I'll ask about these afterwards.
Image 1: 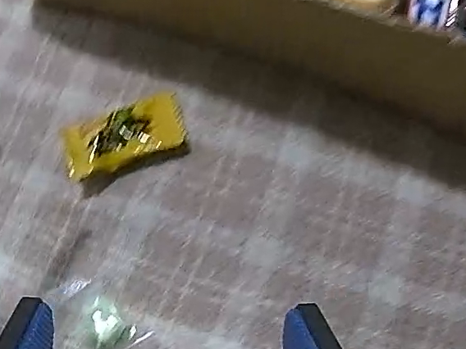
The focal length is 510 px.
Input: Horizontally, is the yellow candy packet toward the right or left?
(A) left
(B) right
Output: A
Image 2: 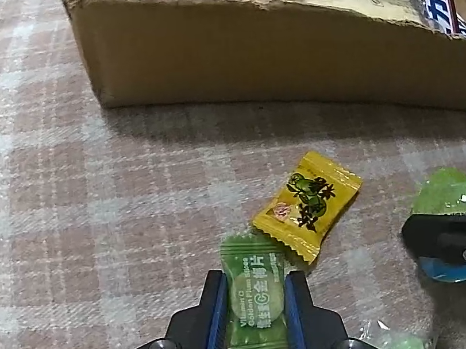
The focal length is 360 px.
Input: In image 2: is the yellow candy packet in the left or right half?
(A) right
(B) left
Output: A
